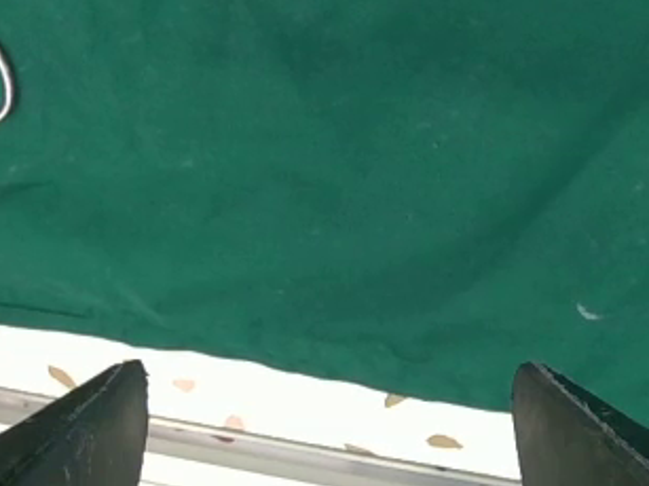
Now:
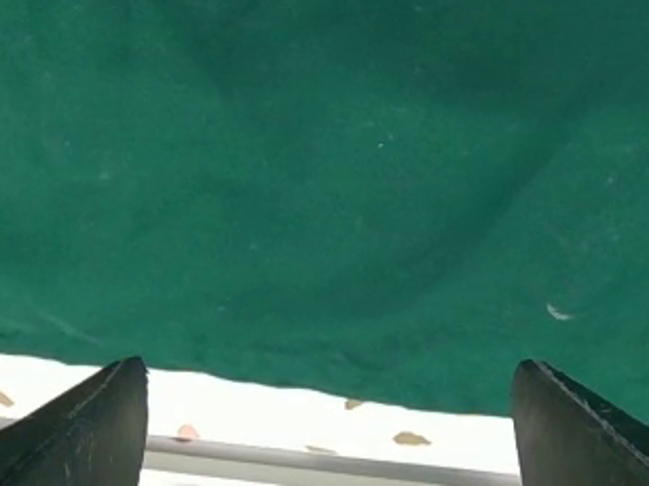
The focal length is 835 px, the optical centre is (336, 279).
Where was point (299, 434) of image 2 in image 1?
[338, 431]
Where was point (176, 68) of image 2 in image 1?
[262, 67]
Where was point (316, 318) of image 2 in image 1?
[364, 308]
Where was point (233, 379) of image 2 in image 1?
[283, 368]
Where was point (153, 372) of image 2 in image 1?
[208, 360]
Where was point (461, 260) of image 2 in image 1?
[501, 258]
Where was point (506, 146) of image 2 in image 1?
[546, 150]
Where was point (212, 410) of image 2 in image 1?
[259, 402]
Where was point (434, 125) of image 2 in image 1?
[483, 128]
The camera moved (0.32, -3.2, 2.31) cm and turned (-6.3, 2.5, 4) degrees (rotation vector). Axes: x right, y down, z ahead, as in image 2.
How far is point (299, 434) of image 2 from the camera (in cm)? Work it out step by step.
Same point in image 1: (338, 431)
Lens distortion: small
With the camera's turn undone = (338, 431) rotated by (6.3, -2.5, -4) degrees = (309, 339)
Shift in y = 339 − 434 = -95 px
Pixels from centre = 339 − 279 = 60 px
Depth = (focal length × move down − pixels from centre × move ahead) / shift = (835 × (-3.2) − 60 × 2.31) / (-95) = (-2672 − 138.6) / (-95) = -2810.6 / (-95) = 29.6 cm
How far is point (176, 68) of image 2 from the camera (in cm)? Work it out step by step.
Same point in image 1: (262, 67)
Lens distortion: small
With the camera's turn undone = (262, 67) rotated by (6.3, -2.5, -4) degrees = (203, -28)
Shift in y = -28 − 68 = -96 px
Pixels from centre = -28 − 279 = -307 px
Depth = (focal length × move down − pixels from centre × move ahead) / shift = (835 × (-3.2) − (-307) × 2.31) / (-96) = (-2672 − (-709.17)) / (-96) = -1962.83 / (-96) = 20.4 cm
